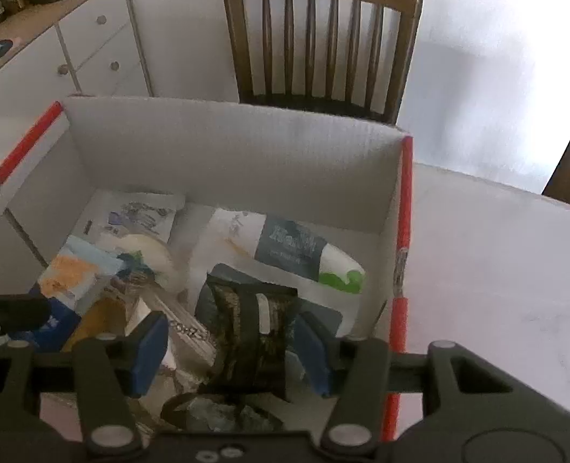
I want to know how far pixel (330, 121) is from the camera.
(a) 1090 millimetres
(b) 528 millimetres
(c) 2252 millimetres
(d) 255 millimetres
d
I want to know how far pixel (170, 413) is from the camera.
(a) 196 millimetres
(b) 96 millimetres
a
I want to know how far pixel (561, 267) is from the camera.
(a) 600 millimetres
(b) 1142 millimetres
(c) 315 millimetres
c
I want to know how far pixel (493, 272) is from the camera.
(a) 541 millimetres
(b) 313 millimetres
b
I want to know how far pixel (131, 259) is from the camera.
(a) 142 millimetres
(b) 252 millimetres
b
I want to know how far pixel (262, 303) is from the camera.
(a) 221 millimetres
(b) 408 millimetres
a
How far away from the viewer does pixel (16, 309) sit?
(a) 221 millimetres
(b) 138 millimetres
b
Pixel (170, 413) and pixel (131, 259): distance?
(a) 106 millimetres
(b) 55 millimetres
a
